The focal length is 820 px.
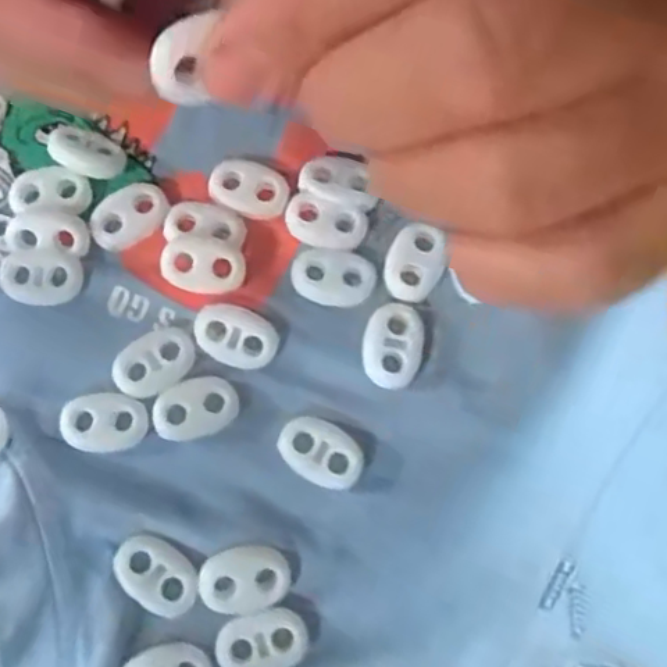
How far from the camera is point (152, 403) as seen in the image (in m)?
0.210

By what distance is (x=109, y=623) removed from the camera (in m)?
0.196

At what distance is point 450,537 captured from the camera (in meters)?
0.209

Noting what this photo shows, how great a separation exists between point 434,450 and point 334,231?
0.209 ft

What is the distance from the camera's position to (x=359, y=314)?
21.9cm

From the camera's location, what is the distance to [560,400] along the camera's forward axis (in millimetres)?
218

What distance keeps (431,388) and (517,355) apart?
2.4cm

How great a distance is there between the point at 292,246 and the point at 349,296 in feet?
0.072

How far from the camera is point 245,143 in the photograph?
8.97 inches

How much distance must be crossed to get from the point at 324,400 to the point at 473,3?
4.93 inches

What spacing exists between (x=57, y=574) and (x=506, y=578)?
0.362ft

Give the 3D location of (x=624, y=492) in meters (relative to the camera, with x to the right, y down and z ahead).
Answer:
(0.072, 0.039, 0.213)

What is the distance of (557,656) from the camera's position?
0.204 meters

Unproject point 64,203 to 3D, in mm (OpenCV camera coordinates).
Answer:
(-74, -36, 218)

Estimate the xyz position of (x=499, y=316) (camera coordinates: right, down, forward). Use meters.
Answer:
(0.043, -0.005, 0.223)

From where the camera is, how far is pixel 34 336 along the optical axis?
8.44 inches

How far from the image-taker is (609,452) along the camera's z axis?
21.5 cm
